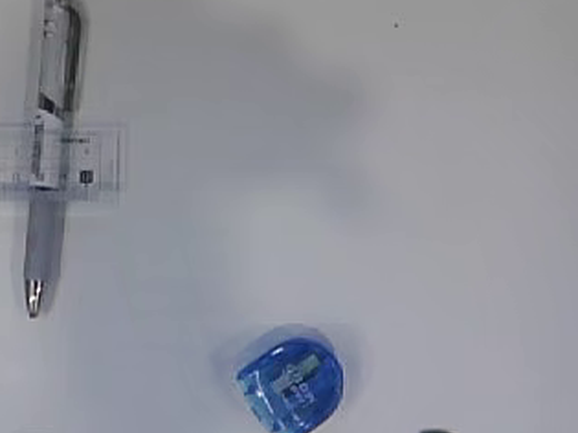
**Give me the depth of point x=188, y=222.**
15.1 inches

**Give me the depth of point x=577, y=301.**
14.8 inches

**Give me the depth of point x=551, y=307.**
14.8 inches

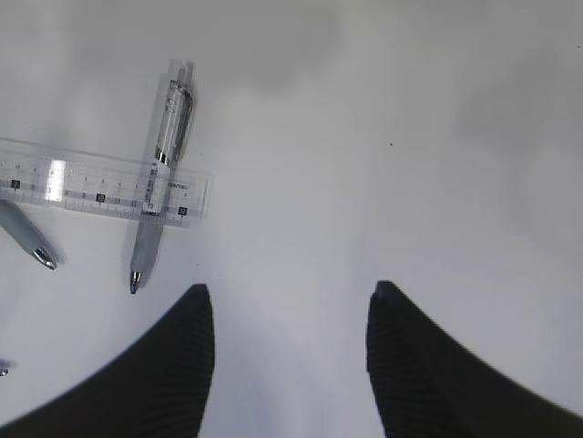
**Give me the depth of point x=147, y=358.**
3.2 inches

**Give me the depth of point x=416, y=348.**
3.3 inches

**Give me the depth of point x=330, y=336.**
12.5 inches

